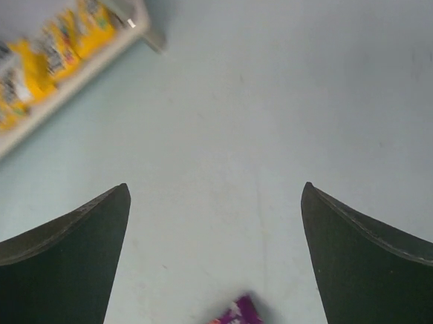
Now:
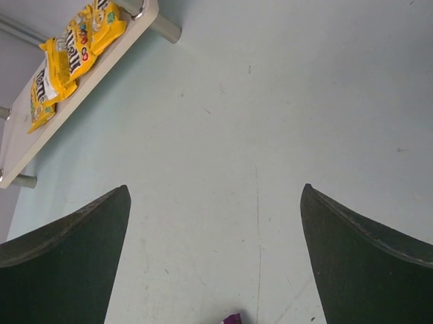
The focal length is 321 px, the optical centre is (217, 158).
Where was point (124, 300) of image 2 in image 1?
[116, 301]
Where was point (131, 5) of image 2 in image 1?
[122, 11]
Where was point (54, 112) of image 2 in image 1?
[27, 115]
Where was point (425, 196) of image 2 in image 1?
[404, 178]
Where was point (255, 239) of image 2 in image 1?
[258, 226]
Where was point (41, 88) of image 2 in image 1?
[11, 90]
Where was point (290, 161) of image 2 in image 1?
[287, 156]
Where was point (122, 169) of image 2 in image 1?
[105, 172]
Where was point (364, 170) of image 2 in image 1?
[353, 161]
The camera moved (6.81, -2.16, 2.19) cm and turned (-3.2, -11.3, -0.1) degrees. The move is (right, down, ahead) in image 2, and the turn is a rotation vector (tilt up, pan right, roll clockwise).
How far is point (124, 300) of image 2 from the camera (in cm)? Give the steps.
In image 1: (116, 301)
Lens distortion: small
Without the rotation = (116, 301) rotated by (3.2, 11.3, 0.1) degrees = (184, 275)
Shift in x = 184 − 124 = 60 px
Pixels from centre = 184 − 217 = -33 px
Depth = (focal length × move right − pixels from centre × move ahead) / shift = (321 × 6.81 − (-33) × 2.19) / 60 = (2186.01 − (-72.27)) / 60 = 2258.28 / 60 = 37.6 cm
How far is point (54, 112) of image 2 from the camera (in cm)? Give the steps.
In image 1: (27, 115)
Lens distortion: small
Without the rotation = (27, 115) rotated by (3.2, 11.3, 0.1) degrees = (103, 101)
Shift in x = 103 − 54 = 49 px
Pixels from centre = 103 − 217 = -114 px
Depth = (focal length × move right − pixels from centre × move ahead) / shift = (321 × 6.81 − (-114) × 2.19) / 49 = (2186.01 − (-249.66)) / 49 = 2435.67 / 49 = 49.7 cm
